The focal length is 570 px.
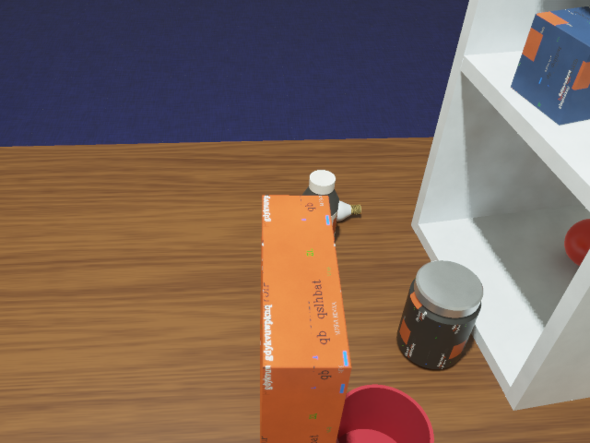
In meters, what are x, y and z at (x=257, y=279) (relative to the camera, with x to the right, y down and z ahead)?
(-0.046, 0.070, 0.686)

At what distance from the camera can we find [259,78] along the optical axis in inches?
92.87

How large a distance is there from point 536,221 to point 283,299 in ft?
1.626

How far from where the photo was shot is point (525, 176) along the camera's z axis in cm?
73.4

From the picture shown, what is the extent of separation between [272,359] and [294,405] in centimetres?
5.0

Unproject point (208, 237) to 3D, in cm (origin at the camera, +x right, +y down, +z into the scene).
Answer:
(-11.3, 2.1, 73.4)

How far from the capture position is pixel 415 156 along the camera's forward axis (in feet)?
2.918

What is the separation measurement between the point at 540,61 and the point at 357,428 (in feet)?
1.218

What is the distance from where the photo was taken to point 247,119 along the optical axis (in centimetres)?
212.8

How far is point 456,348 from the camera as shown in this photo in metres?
0.581

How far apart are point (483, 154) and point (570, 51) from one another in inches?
8.96

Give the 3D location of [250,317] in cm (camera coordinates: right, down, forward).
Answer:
(-5.1, 10.9, 64.3)

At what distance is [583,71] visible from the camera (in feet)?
1.526

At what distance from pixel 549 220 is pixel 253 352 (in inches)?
17.20

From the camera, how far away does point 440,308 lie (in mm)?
543

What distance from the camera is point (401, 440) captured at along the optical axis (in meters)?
0.532

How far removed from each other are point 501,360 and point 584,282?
17.5 centimetres

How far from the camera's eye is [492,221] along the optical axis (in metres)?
0.761
